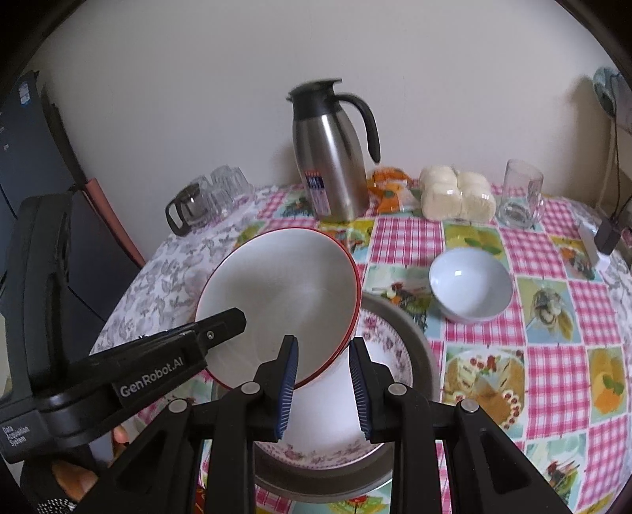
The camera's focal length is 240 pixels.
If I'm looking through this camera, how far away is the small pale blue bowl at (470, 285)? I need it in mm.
288 millimetres

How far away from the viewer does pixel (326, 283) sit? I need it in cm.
18 centimetres

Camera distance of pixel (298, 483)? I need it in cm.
16 centimetres

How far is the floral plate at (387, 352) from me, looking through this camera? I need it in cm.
24 centimetres

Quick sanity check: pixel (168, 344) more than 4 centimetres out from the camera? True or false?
true

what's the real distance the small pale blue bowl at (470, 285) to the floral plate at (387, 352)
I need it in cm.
16 centimetres

